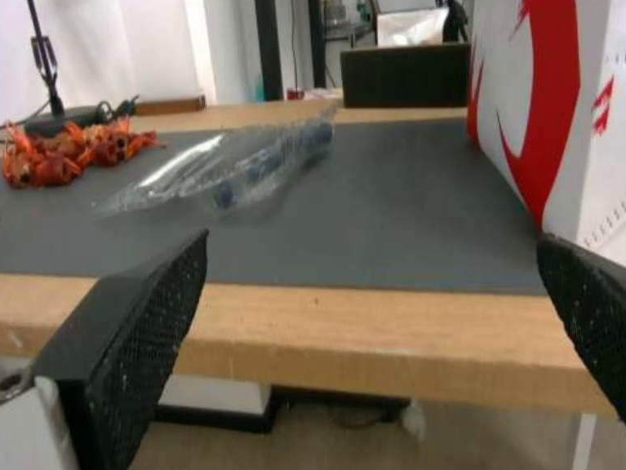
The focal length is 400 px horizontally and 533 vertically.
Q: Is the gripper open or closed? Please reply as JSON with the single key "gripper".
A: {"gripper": "open"}
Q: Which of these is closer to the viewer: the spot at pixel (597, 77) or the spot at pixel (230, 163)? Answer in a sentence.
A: Comparing how far the spot at pixel (597, 77) and the spot at pixel (230, 163) are from the camera, the nearer is the spot at pixel (597, 77).
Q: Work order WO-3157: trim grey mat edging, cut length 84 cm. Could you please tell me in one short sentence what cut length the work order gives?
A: The work order gives a cut length of 84 cm.
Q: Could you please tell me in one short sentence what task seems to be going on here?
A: The gripper seems to be reaching toward a table, perhaps to pick up or sort the items on it.
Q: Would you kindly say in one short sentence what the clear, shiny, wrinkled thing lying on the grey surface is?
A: It looks like clear plastic packaging with something blue inside.
